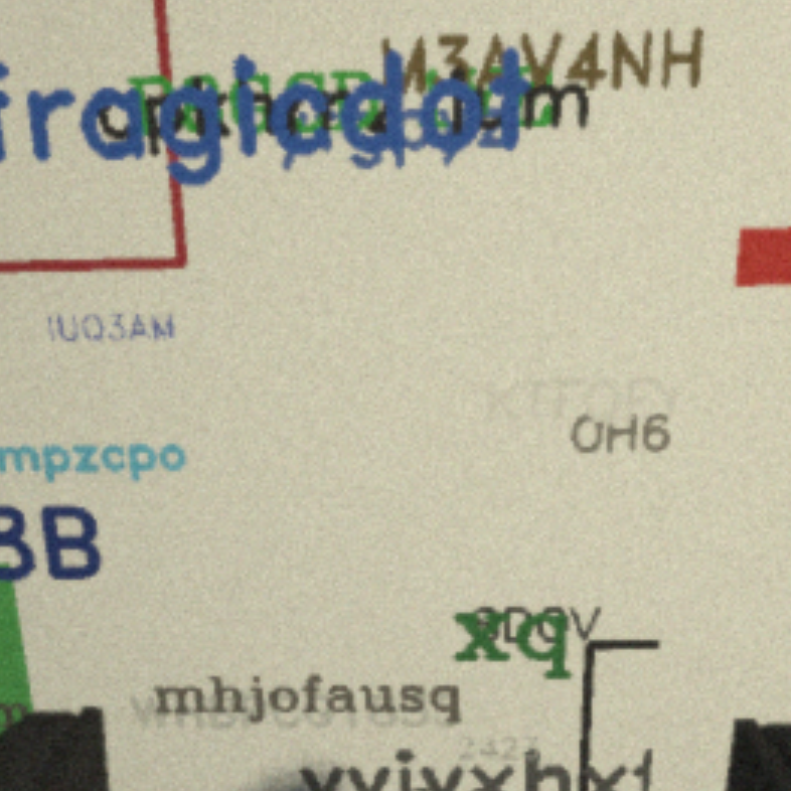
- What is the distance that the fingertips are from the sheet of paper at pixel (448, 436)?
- About 53 millimeters.
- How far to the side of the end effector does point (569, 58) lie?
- 19 millimeters right to line up with point (569, 58).
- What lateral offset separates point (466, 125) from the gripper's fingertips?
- It's 7 millimeters right.
